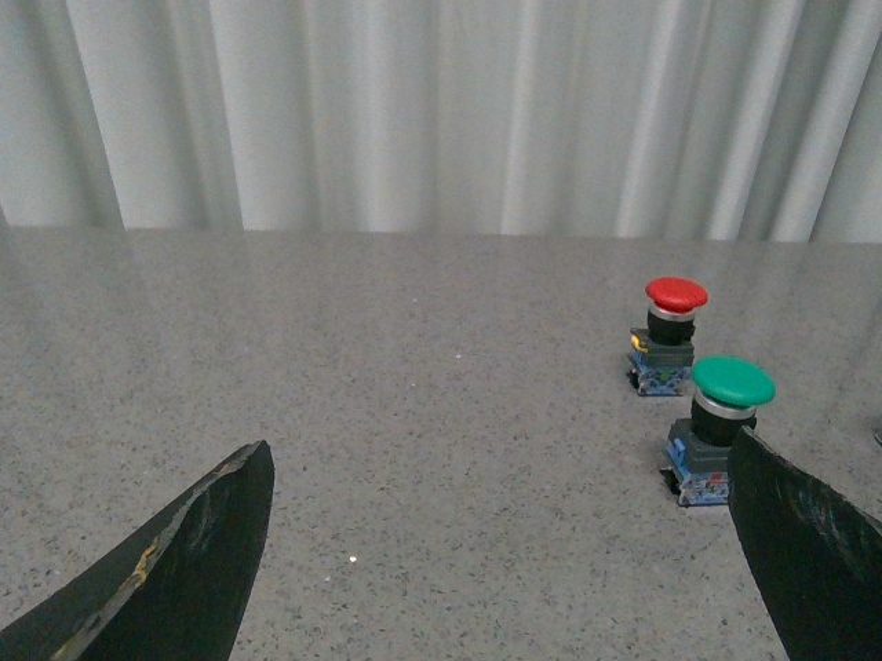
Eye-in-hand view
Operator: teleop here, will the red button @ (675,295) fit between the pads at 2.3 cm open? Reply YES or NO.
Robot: NO
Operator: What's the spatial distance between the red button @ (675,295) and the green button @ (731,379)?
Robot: They're about 9.4 cm apart.
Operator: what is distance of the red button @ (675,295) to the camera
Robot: Looks like 34.7 cm.
